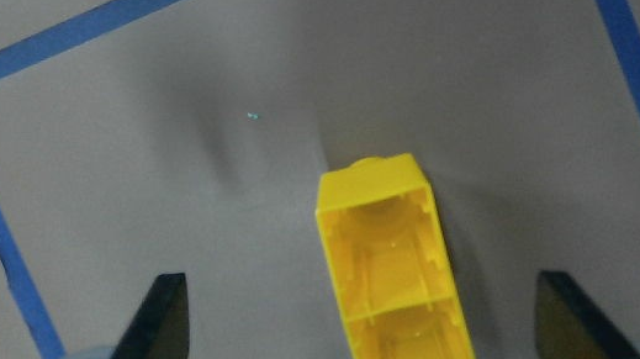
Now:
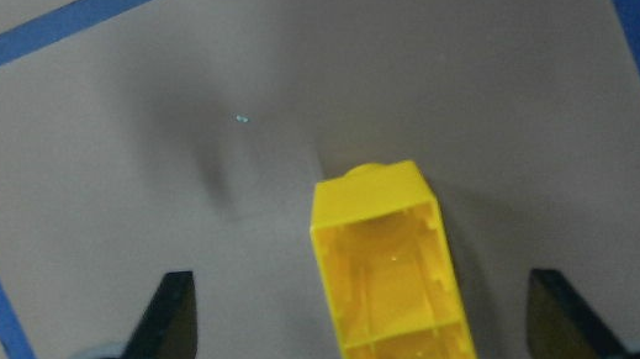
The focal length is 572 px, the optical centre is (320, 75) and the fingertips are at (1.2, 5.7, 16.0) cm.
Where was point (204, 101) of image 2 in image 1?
[217, 99]
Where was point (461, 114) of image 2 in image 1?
[456, 111]
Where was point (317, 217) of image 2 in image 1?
[322, 203]
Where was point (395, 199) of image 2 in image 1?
[392, 185]
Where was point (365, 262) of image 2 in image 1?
[367, 247]
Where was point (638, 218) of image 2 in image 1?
[624, 210]
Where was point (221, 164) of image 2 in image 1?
[233, 158]
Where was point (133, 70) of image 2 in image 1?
[151, 71]
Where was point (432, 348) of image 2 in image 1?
[429, 329]
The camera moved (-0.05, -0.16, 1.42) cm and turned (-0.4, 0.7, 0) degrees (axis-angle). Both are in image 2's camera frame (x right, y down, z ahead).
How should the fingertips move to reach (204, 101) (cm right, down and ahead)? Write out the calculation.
In image 1: (217, 99)
Lens distortion: small
With the camera's turn undone = (217, 99) rotated by (0.4, -0.7, 0) degrees = (210, 95)
Shift in x = 210 - 204 = 6 px, too small to triangulate
Depth by eye ≈ 19.1 cm
Right of the camera = (x - centre x) * depth / focal length = (204 - 320) * 19.1 / 572 = -3.9 cm
Down from the camera = (y - centre y) * depth / focal length = (101 - 75) * 19.1 / 572 = 0.9 cm
From the fingertips = (right, down, depth) - fingertips = (-3.9, 0.9, 19.1) - (1.2, 5.7, 16.0) = (-5.1, -4.8, 3.1) cm
Would the fingertips close on that exact spot? no
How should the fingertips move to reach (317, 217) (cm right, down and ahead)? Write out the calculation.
In image 1: (322, 203)
Lens distortion: small
With the camera's turn undone = (322, 203) rotated by (0.4, -0.7, 0) degrees = (315, 199)
Shift in y = 199 - 217 = -18 px
Pixels from centre = 199 - 75 = 124 px
Depth = (focal length * move down - pixels from centre * move ahead) / shift = (572 * (-0.16) - 124 * 1.42) / (-18) = (-91.52 - 176.08) / (-18) = -267.6 / (-18) = 14.9 cm
Right of the camera = (x - centre x) * depth / focal length = (317 - 320) * 14.9 / 572 = -0.1 cm
Down from the camera = (y - centre y) * depth / focal length = (217 - 75) * 14.9 / 572 = 3.7 cm
From the fingertips = (right, down, depth) - fingertips = (-0.1, 3.7, 14.9) - (1.2, 5.7, 16.0) = (-1.3, -2.0, -1.1) cm
Would the fingertips close on that exact spot? no
